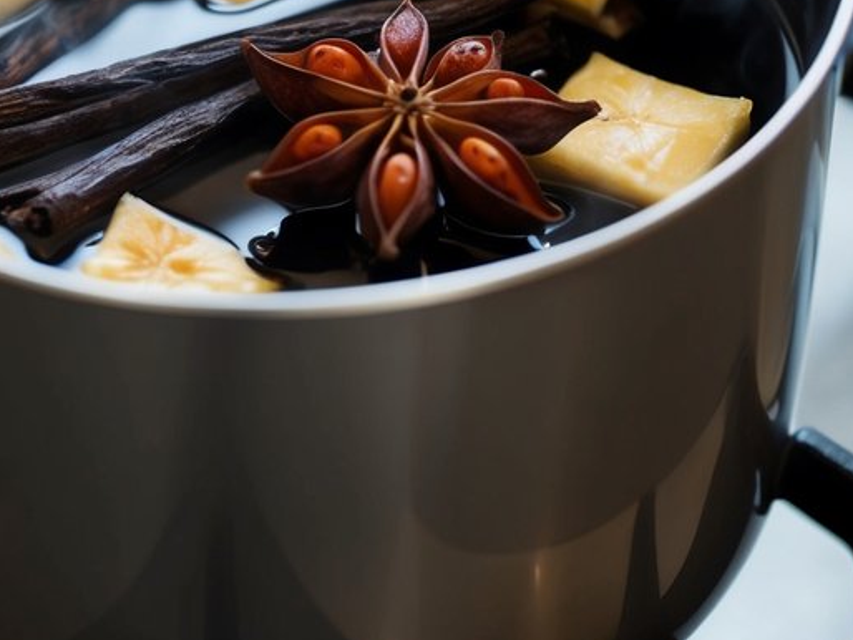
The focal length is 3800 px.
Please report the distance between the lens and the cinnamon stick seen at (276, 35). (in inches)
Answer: 21.5 in
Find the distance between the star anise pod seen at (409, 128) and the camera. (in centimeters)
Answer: 50.7 cm
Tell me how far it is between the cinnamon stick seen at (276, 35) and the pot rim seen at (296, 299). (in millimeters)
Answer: 128 mm
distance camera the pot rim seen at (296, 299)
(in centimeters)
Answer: 42.0 cm
